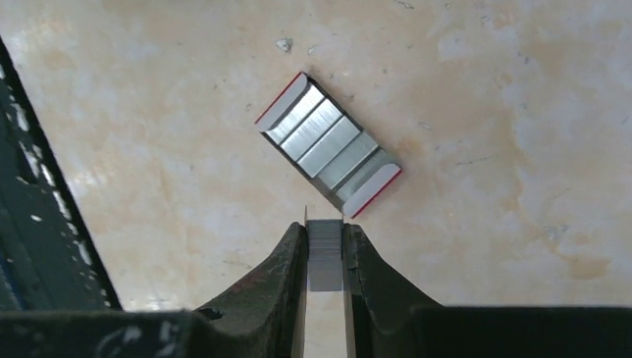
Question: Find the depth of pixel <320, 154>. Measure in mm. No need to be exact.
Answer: 225 mm.

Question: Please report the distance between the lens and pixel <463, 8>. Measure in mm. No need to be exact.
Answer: 201 mm.

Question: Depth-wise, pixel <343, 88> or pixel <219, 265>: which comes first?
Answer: Pixel <343, 88>.

